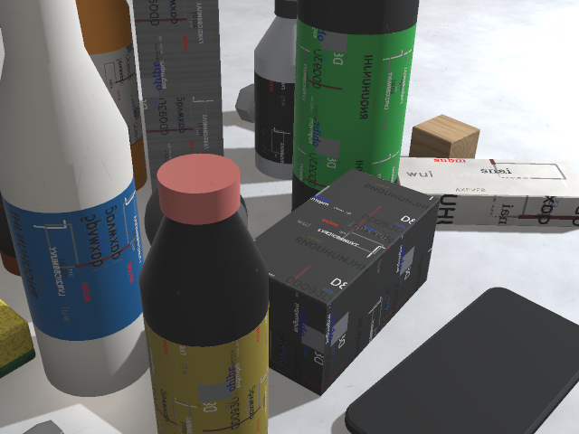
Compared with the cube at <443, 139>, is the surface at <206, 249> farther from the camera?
no
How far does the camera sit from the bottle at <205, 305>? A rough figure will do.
The z-distance from the camera to the bottle at <205, 305> is 25 cm.
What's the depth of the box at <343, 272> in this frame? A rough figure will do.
The box at <343, 272> lies at roughly 35 cm from the camera.
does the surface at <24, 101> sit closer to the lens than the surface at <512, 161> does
yes
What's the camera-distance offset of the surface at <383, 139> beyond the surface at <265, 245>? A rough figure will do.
Subtracting the depth of the surface at <265, 245> from that of the surface at <383, 139> gives 8 cm.
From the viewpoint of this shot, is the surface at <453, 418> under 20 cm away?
no
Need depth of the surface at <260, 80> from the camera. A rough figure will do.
The camera is separated from the surface at <260, 80> by 52 cm.
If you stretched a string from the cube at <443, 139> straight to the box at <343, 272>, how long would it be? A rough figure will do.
The real-world distance between the cube at <443, 139> and the box at <343, 272> is approximately 23 cm.
